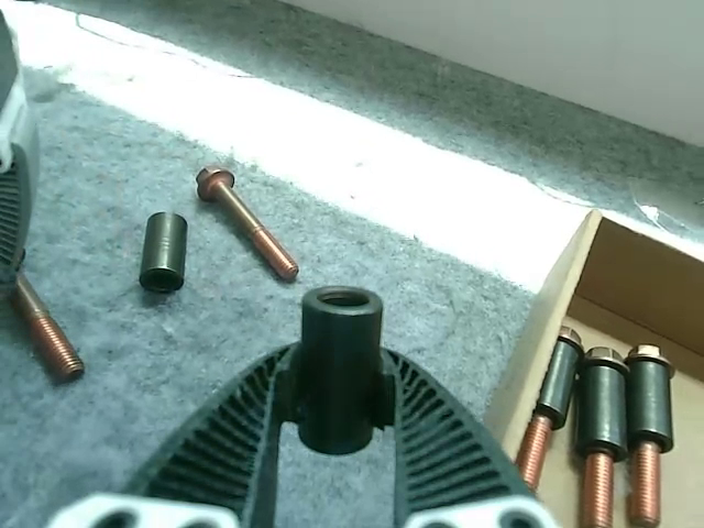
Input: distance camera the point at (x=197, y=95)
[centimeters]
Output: 32.5 centimeters
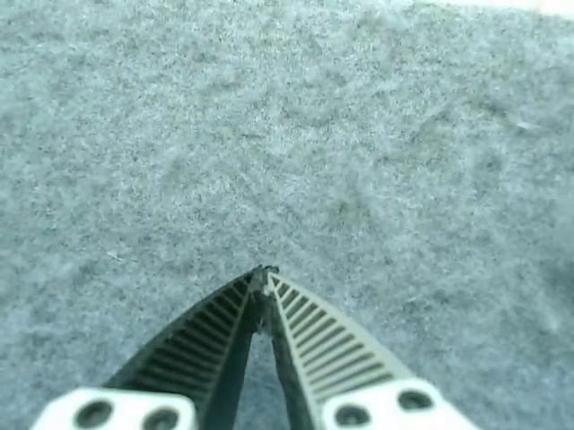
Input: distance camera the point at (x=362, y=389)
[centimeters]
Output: 7.9 centimeters
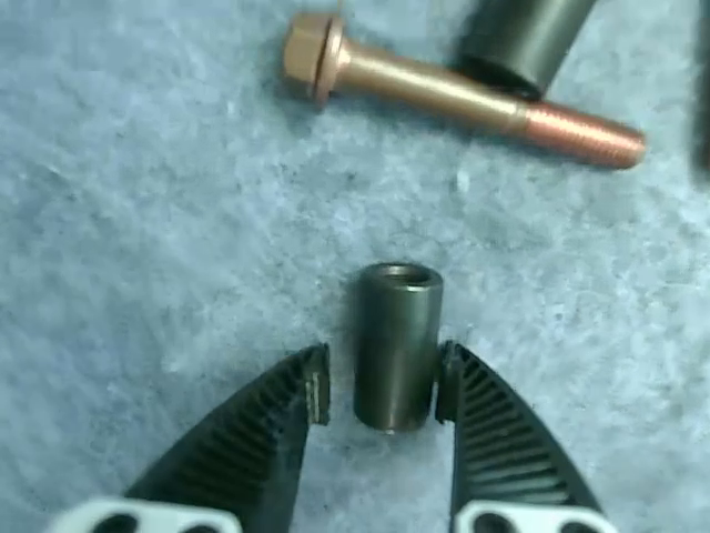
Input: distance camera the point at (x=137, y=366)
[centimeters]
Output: 12.3 centimeters
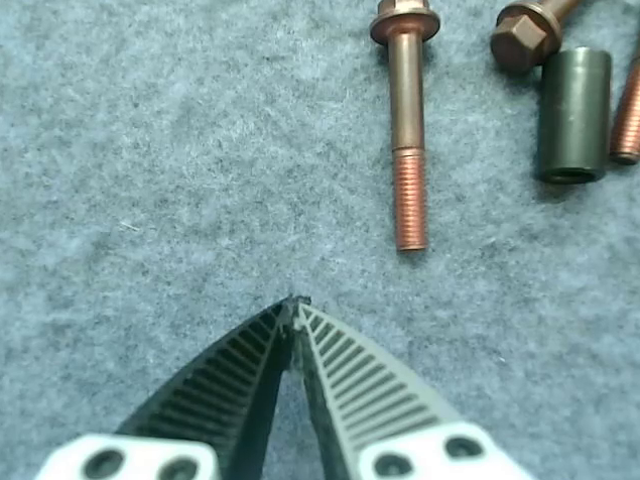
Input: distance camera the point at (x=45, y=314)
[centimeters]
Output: 14.4 centimeters
